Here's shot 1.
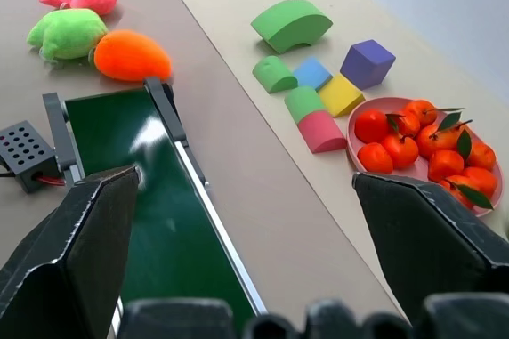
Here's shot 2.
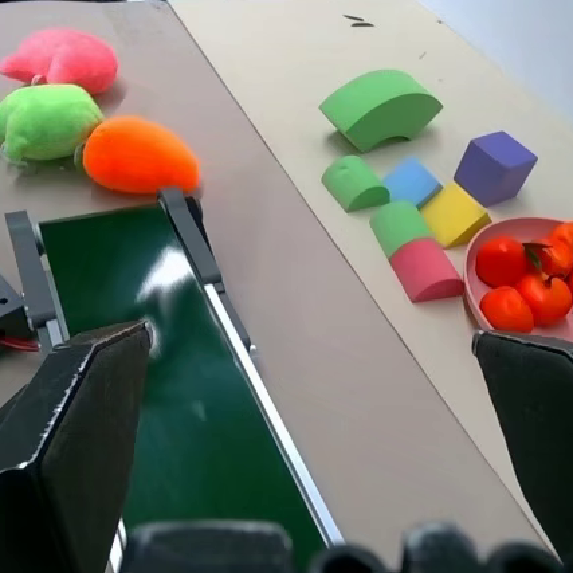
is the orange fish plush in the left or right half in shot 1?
Left.
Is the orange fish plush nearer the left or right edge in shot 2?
Left.
